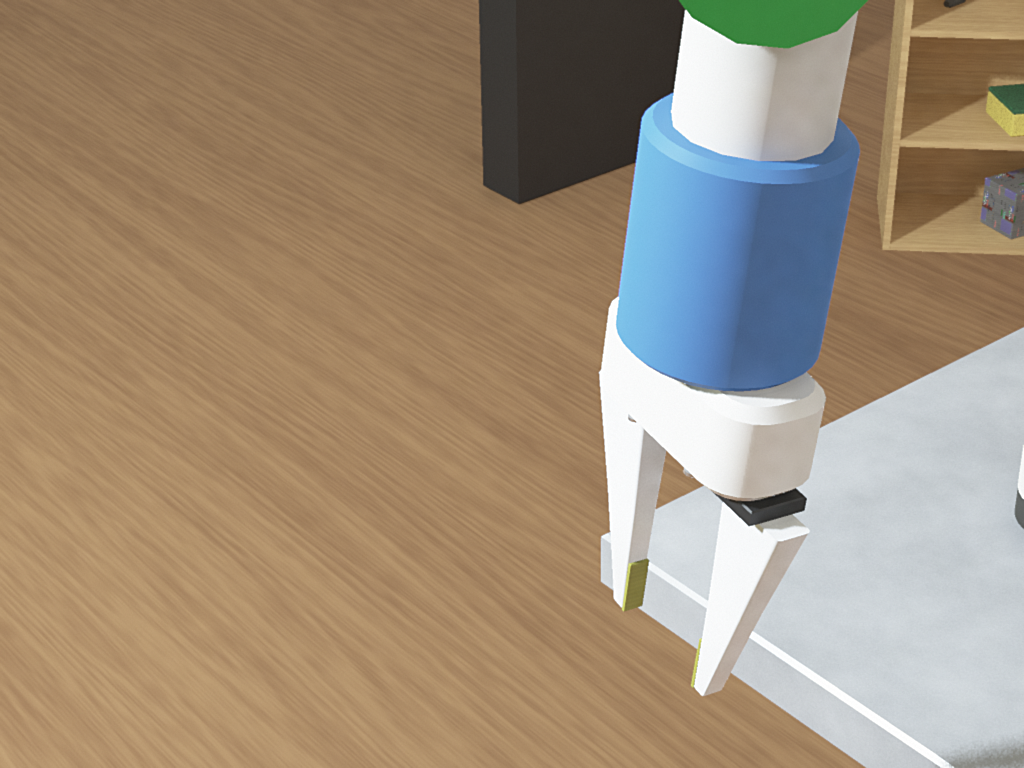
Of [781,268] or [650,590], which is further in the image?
[650,590]

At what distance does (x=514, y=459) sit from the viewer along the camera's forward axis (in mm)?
2122

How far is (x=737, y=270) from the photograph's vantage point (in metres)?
0.561

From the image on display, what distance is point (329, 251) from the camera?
8.433ft

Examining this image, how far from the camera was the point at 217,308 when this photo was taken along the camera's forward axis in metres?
2.436

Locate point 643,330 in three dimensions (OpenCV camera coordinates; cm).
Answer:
(4.1, -1.7, 58.7)

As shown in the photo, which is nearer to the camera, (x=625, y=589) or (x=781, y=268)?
(x=781, y=268)

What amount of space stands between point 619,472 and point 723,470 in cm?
8.7

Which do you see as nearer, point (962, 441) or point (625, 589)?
point (625, 589)

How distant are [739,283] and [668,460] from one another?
1560 millimetres

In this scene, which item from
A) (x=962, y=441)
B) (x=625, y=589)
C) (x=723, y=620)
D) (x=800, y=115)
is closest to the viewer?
(x=800, y=115)

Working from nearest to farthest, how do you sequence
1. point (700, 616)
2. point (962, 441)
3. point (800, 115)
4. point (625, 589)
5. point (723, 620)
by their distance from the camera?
point (800, 115) < point (723, 620) < point (625, 589) < point (700, 616) < point (962, 441)

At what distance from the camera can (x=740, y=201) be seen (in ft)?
1.801

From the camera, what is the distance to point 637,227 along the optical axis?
579mm

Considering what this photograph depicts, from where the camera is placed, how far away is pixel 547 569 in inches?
76.53

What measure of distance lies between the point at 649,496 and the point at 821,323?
0.110m

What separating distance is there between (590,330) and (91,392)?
0.613m

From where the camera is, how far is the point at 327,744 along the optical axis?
67.74 inches

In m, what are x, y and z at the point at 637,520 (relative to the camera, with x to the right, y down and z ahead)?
(0.044, 0.048, 0.674)

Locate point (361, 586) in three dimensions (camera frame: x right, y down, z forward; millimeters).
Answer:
(-152, 205, 1924)

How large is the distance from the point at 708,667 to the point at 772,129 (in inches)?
7.81

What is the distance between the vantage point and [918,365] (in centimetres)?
228.6

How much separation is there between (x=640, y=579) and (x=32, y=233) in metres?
2.087
